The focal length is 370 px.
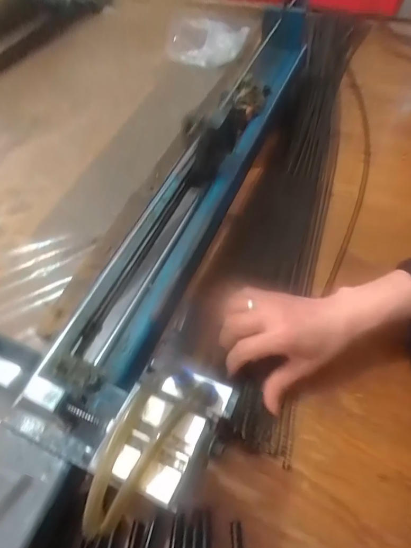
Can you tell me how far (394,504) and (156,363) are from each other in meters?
0.25

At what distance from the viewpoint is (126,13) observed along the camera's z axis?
1.06 meters

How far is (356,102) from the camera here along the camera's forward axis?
678 mm

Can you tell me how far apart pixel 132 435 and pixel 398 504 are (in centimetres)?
26.1

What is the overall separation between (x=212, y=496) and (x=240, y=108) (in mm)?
483

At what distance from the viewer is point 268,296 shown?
39.2 cm

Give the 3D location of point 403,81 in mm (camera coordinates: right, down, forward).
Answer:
(382, -371, 709)

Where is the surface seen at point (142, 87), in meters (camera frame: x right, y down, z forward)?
(-0.147, -0.434, 0.854)

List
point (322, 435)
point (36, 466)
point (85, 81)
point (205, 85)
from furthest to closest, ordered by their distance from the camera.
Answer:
point (85, 81), point (205, 85), point (322, 435), point (36, 466)

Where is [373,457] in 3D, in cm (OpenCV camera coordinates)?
(16.0, 17.5, 35.0)

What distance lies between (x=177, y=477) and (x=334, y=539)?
20.0 cm

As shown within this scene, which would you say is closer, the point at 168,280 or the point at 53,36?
the point at 168,280

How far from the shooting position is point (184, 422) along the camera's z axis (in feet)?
0.75

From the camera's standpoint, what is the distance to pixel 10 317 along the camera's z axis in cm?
46.2

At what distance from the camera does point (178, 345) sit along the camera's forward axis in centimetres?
30.7

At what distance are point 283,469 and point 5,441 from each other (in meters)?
0.25

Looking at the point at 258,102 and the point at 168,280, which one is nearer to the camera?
the point at 168,280

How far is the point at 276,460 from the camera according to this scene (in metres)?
0.35

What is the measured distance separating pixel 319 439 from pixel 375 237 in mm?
281

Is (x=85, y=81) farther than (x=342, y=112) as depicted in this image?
Yes

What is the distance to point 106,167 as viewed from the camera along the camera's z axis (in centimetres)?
60.7

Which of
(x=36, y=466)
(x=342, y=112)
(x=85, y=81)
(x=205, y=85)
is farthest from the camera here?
(x=85, y=81)

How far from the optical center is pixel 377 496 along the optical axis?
331mm
